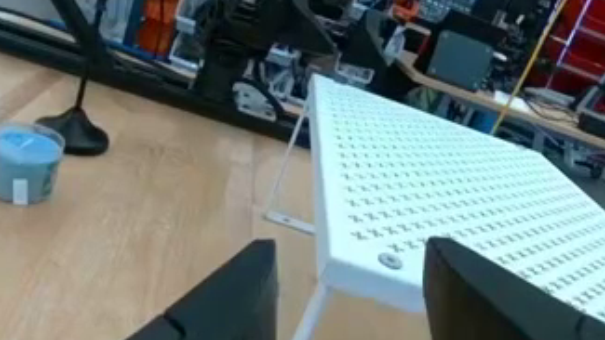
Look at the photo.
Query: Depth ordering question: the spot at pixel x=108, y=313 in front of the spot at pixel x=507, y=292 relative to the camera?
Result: No.
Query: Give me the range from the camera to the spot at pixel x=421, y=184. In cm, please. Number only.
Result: 34.8
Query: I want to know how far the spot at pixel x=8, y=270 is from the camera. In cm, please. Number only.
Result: 36.5
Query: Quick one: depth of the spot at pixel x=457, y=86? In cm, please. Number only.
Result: 236.1
